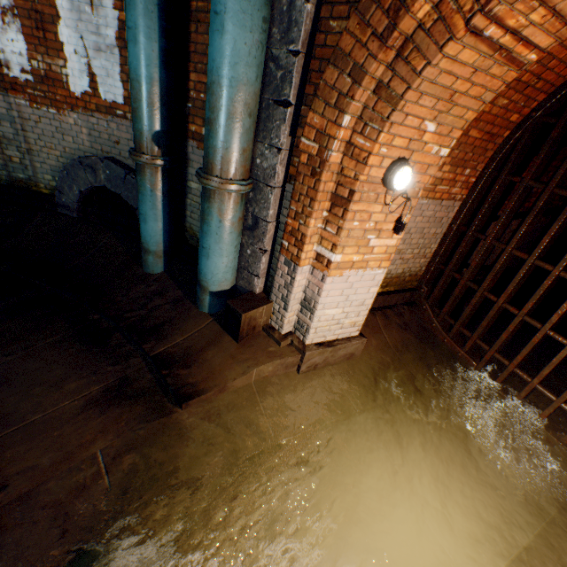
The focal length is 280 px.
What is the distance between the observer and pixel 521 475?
10.9 feet

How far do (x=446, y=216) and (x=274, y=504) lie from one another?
14.8 feet

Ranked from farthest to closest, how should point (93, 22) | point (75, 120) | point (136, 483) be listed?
point (75, 120), point (93, 22), point (136, 483)

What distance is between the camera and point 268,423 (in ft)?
10.1

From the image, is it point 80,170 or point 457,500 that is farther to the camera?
point 80,170

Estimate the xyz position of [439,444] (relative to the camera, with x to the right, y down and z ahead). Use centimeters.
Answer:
(190, 195, 345)

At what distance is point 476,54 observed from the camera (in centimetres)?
194

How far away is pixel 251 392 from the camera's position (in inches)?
130

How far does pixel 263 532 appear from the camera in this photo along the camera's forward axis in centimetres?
240

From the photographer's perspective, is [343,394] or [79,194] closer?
[343,394]

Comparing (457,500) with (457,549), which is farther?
(457,500)

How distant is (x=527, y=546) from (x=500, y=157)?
14.7 ft

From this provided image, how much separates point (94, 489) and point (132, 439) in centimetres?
42

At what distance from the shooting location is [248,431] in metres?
2.96

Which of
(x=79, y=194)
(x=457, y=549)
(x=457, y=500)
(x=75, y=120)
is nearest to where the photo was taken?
(x=457, y=549)

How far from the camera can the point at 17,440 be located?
243 cm

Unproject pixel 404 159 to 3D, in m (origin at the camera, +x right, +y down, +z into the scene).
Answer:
(1.09, -1.12, 2.56)

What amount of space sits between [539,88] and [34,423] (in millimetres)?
6377

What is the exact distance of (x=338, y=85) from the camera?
2307 millimetres

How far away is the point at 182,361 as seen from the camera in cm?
332

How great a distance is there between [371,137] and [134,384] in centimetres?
338

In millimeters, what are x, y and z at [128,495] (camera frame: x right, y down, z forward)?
(-1267, 1740, 2324)

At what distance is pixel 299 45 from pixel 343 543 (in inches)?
169
